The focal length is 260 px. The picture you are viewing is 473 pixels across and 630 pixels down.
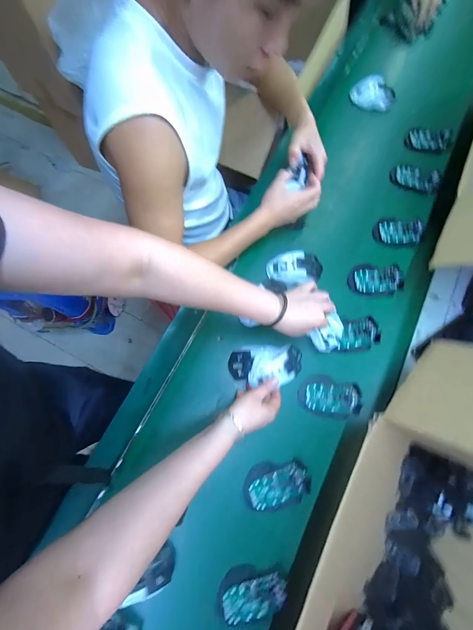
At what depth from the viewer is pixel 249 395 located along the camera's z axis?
0.414m

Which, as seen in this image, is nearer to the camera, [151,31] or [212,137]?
[151,31]

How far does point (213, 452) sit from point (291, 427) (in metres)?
0.185

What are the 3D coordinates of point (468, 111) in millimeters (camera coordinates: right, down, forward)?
(587, -514, 647)

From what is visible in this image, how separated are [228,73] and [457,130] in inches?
25.89

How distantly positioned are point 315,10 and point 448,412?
3.669 feet

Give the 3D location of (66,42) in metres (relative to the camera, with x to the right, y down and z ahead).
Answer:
(-0.517, -0.829, 0.778)

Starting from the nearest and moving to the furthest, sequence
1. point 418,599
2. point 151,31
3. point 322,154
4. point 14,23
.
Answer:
point 151,31 < point 418,599 < point 322,154 < point 14,23

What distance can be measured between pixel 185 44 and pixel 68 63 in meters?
0.787

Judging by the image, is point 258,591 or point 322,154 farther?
point 322,154

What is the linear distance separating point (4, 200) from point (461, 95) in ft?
3.339

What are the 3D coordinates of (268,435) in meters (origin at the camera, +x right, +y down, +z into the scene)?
(0.060, 0.224, 0.475)

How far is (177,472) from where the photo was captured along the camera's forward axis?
0.324 meters

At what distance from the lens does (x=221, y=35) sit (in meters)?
0.307

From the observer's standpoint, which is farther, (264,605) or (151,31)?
(264,605)

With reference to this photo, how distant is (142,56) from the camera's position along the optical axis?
1.051 feet

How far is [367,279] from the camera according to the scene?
1.821 ft

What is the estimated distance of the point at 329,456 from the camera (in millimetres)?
470

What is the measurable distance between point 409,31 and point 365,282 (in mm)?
869

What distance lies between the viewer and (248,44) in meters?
0.313

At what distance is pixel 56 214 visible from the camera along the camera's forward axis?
0.214 meters

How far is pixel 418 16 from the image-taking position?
0.751m

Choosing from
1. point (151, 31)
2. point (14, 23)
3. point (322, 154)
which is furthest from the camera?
point (14, 23)
